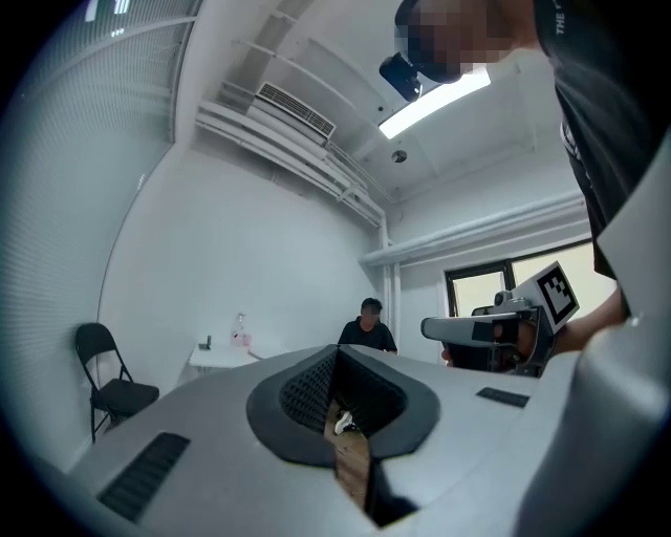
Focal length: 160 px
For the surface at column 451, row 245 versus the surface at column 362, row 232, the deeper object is the surface at column 362, row 232.
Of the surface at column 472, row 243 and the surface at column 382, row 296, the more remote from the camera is the surface at column 382, row 296.
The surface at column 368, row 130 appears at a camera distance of 6.0 ft.
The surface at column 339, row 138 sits 6.6 ft from the camera.
